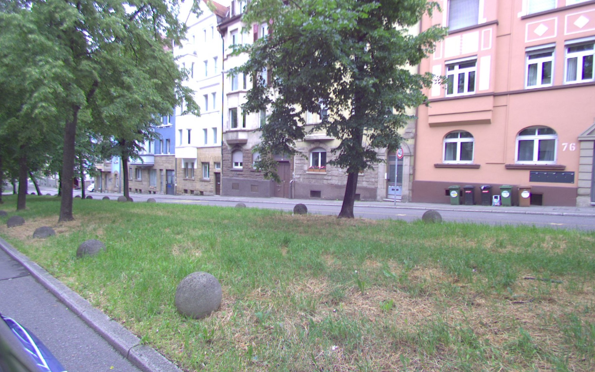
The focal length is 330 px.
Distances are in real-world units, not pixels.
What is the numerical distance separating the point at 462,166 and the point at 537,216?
4982mm

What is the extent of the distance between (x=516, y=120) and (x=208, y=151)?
24.7m

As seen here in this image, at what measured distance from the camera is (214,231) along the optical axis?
7.77 metres

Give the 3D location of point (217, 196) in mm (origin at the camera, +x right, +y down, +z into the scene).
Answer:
(-7533, 941, 30993)

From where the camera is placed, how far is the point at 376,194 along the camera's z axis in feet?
64.3

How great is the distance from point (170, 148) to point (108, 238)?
30990 mm

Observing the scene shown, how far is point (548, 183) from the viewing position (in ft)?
46.6

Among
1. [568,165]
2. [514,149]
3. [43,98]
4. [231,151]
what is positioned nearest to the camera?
[43,98]

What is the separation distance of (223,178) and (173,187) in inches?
397

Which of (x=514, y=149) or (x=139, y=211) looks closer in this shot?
(x=139, y=211)

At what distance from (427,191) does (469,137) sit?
3.32 meters

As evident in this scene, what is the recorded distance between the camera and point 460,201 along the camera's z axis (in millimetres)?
16148

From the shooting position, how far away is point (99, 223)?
33.6ft

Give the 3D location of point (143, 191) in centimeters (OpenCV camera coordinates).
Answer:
(-1932, 65, 4134)

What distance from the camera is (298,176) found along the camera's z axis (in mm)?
23816

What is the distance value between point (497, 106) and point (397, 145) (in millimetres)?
11128

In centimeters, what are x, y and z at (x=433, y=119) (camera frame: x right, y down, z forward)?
(705, -336, 1713)

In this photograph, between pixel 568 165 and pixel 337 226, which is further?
pixel 568 165

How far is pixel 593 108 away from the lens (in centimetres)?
1320

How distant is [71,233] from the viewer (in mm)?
9141

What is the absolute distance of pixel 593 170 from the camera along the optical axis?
13226mm

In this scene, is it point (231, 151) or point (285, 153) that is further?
point (231, 151)

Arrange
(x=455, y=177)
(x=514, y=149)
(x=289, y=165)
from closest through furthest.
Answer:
(x=514, y=149) < (x=455, y=177) < (x=289, y=165)
